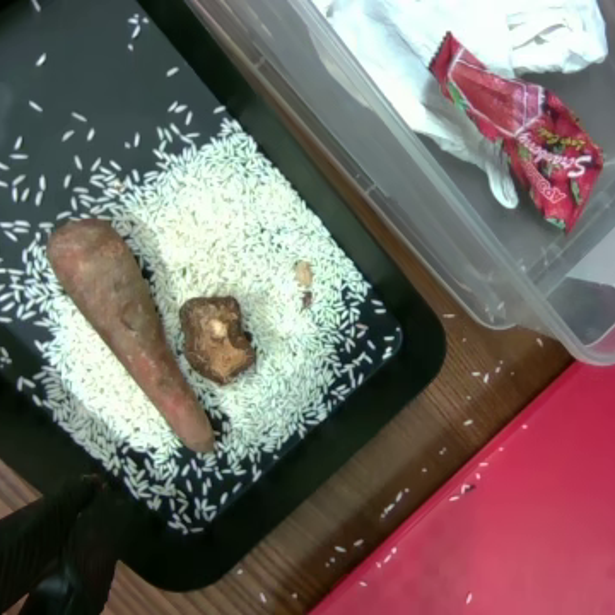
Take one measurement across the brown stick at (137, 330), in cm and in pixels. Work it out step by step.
Actual span ≈ 12.3 cm
Edges: (66, 223), (212, 442)
Span in the image = √((212 - 66)² + (442 - 223)²) = 263 px
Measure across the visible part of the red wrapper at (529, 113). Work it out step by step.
Actual span ≈ 3.8 cm
Edges: (497, 140), (554, 94)
Span in the image = √((554 - 497)² + (140 - 94)²) = 73 px
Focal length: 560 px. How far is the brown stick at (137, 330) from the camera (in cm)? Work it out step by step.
Depth = focal length × actual span / span in the image = 560 × 12.3 / 263 = 26.2 cm
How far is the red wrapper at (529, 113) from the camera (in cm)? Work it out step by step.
Depth = focal length × actual span / span in the image = 560 × 3.8 / 73 = 29.2 cm
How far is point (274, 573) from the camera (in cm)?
31.5
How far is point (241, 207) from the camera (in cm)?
28.4
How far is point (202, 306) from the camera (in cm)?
26.4
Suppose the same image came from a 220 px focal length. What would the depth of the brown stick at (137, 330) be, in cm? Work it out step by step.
Depth = focal length × actual span / span in the image = 220 × 12.3 / 263 = 10.3 cm
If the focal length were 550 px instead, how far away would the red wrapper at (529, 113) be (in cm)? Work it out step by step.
Depth = focal length × actual span / span in the image = 550 × 3.8 / 73 = 28.6 cm
